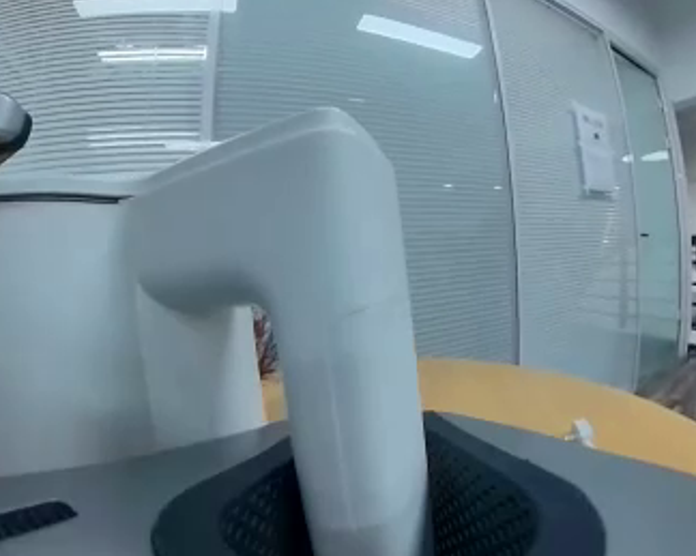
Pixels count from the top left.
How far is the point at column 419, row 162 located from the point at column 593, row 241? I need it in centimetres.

roughly 103 centimetres

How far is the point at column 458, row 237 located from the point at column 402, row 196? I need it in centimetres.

roughly 25 centimetres

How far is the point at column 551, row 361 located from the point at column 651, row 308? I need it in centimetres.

roughly 109 centimetres

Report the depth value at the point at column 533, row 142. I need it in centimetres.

roughly 115 centimetres

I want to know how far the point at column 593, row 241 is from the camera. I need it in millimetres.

roughly 1310 millimetres

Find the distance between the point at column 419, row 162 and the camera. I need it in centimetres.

roughly 101 centimetres

